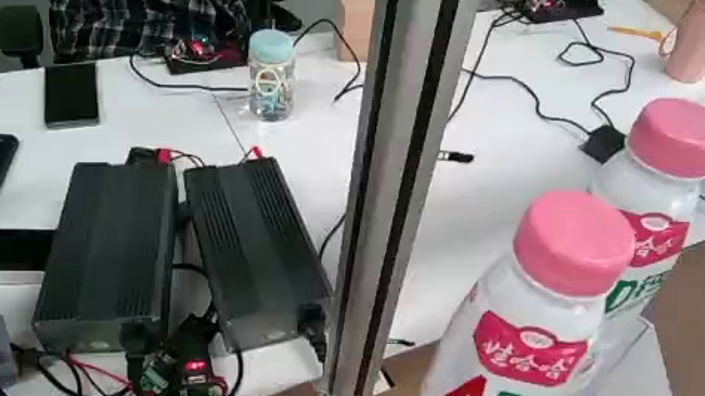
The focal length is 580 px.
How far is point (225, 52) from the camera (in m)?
0.99
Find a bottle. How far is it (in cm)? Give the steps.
Position in the image: (521, 331)
Edges: (456, 314), (572, 375)
Apparent size = √((572 − 456)² + (375 − 314)²) = 131 px
Actual size ≈ 5.3 cm
Distance from the camera = focal length × actual size ÷ apparent size = 580 × 5.3 ÷ 131 = 23.5 cm
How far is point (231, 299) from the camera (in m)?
0.59
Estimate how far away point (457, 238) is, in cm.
76.3
